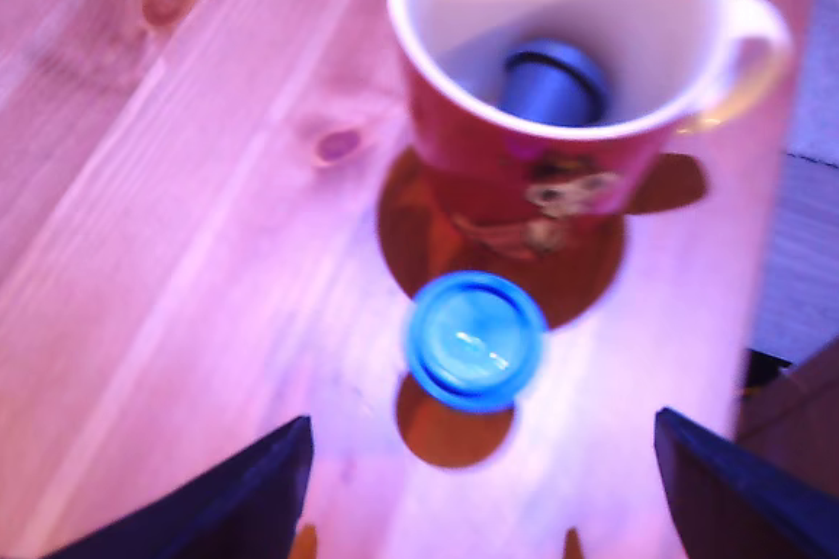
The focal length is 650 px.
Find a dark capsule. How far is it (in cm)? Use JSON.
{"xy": [556, 77], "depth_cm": 19.6}
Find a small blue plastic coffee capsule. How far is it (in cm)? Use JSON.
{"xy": [473, 339], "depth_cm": 15.6}
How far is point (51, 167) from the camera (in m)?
0.217
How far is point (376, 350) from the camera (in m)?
0.201
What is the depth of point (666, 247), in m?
0.220
